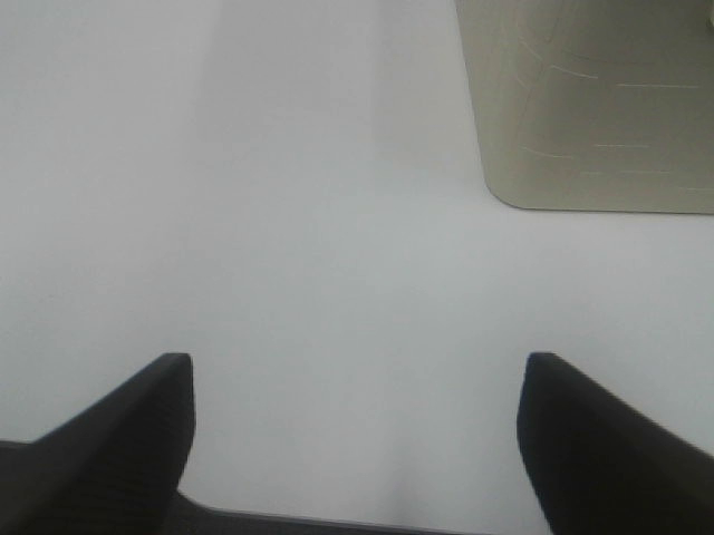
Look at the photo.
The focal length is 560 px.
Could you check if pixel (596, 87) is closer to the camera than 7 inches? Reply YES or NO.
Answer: NO
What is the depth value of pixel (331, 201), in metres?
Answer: Pixel (331, 201) is at a depth of 0.429 metres.
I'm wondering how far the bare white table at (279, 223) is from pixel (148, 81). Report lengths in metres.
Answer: The actual distance between pixel (148, 81) and the bare white table at (279, 223) is close to 0.197 metres.
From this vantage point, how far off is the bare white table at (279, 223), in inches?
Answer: The depth of the bare white table at (279, 223) is 16.3 inches.
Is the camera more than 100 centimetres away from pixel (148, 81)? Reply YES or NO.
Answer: NO
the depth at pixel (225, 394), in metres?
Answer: Measured from the camera, pixel (225, 394) is 0.342 metres away.
